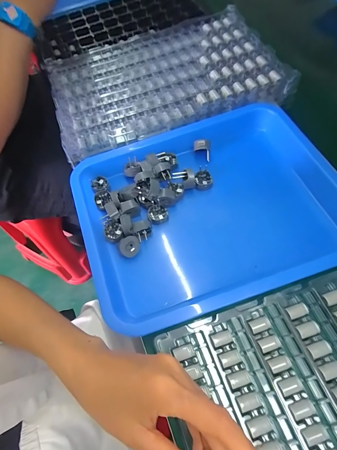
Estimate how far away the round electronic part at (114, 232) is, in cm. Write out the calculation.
Endpoints: (113, 220), (113, 242)
True size: about 3.1 cm
Size in the image = 242 - 220 = 22 px
Focal length: about 260 px
Distance = focal length * true size / size in the image = 260 * 3.1 / 22 = 36.6 cm
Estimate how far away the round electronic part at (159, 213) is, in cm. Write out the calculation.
Endpoints: (147, 214), (168, 214)
True size: about 2.9 cm
Size in the image = 168 - 147 = 21 px
Distance = focal length * true size / size in the image = 260 * 2.9 / 21 = 35.9 cm
